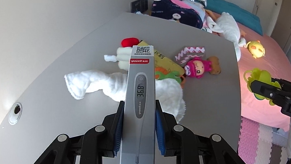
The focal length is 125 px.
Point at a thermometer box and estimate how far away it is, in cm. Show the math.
Position in the image: (138, 120)
Edges: (123, 123), (155, 124)
Size in pixels = √((155 - 123)² + (124 - 123)²) = 32 px
Actual size ≈ 2.5 cm
Distance = focal length × actual size / size in pixels = 125 × 2.5 / 32 = 9.8 cm
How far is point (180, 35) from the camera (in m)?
0.377
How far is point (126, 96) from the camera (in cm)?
10.9
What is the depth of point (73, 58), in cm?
30.4
